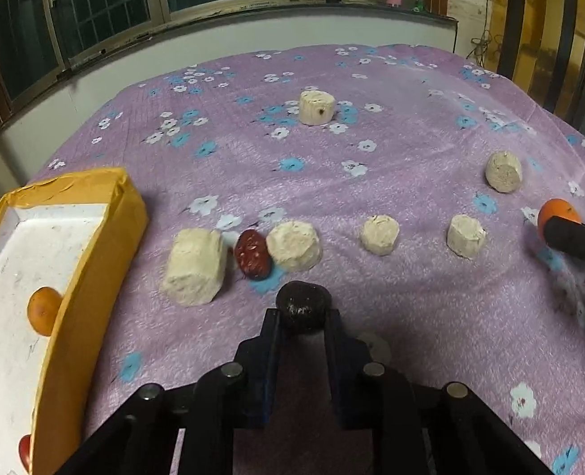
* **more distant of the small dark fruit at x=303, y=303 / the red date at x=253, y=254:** red date
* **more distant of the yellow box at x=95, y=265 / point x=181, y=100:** point x=181, y=100
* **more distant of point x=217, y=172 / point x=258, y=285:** point x=217, y=172
